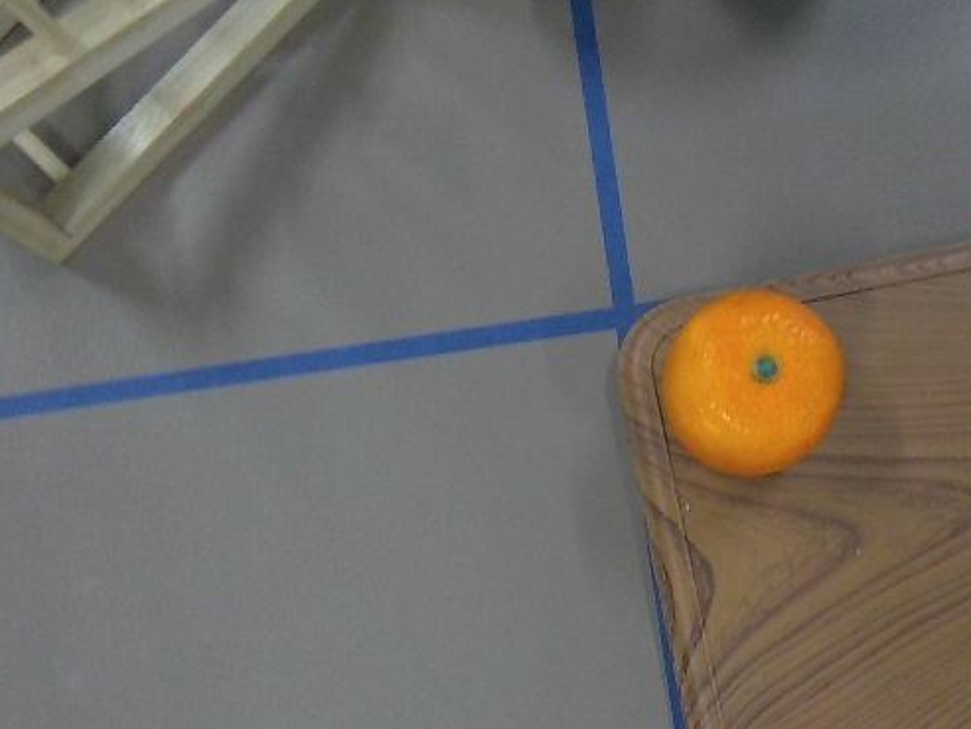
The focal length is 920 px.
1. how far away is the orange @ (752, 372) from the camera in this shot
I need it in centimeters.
Close to 34.5 centimeters.
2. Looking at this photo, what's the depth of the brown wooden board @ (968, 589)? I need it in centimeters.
Around 38.6 centimeters.
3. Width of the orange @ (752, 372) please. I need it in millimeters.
Best guess: 68 millimeters.
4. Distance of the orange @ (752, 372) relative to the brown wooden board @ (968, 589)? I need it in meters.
~0.138 meters
